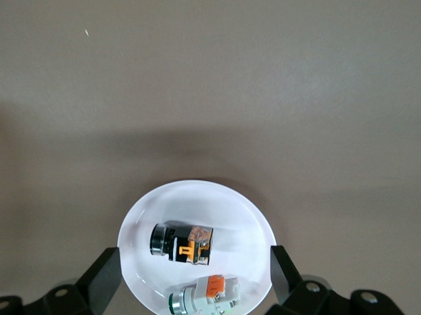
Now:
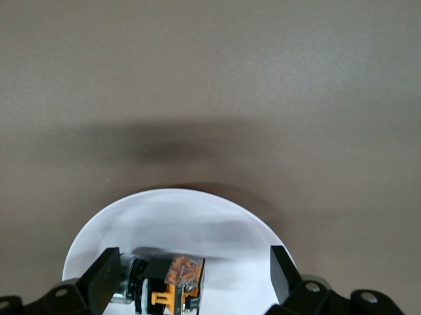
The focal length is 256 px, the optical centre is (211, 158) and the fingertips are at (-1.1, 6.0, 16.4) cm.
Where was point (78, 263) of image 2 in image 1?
[127, 230]
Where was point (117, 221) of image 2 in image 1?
[154, 202]
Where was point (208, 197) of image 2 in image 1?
[217, 187]
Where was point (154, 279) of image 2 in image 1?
[181, 237]
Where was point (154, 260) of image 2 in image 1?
[179, 228]
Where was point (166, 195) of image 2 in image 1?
[188, 184]
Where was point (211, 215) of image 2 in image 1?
[218, 199]
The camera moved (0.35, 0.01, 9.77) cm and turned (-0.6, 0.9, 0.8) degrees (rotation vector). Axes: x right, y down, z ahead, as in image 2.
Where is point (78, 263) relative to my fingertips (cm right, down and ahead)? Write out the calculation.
Match in image 1: (127, 230)
Lens distortion: small
Without the rotation = (127, 230) rotated by (0.6, -0.9, -0.8) degrees = (124, 229)
Shift in x = 124 − 78 = 46 px
Pixels from centre = 124 − 211 = -87 px
Depth = (focal length × move right − pixels from centre × move ahead) / shift = (256 × 0.35 − (-87) × 9.77) / 46 = (89.6 − (-849.99)) / 46 = 939.59 / 46 = 20.4 cm
Right of the camera ≈ -10.8 cm
Down from the camera ≈ 8.5 cm
From the fingertips = (right, down, depth) − fingertips = (-10.8, 8.5, 20.4) − (-1.1, 6.0, 16.4) = (-9.7, 2.5, 4.0) cm
Between the fingers? no
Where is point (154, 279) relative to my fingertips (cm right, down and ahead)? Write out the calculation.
Match in image 1: (181, 237)
Lens distortion: small
Without the rotation = (181, 237) rotated by (0.6, -0.9, -0.8) degrees = (178, 235)
Shift in y = 235 − 279 = -44 px
Pixels from centre = 235 − 158 = 77 px
Depth = (focal length × move down − pixels from centre × move ahead) / shift = (256 × 0.01 − 77 × 9.77) / (-44) = (2.56 − 752.29) / (-44) = -749.73 / (-44) = 17.0 cm
Right of the camera = (x − centre x) × depth / focal length = (154 − 211) × 17.0 / 256 = -3.8 cm
Down from the camera = (y − centre y) × depth / focal length = (279 − 158) × 17.0 / 256 = 8.0 cm
From the fingertips = (right, down, depth) − fingertips = (-3.8, 8.0, 17.0) − (-1.1, 6.0, 16.4) = (-2.7, 2.0, 0.6) cm
Between the fingers? no
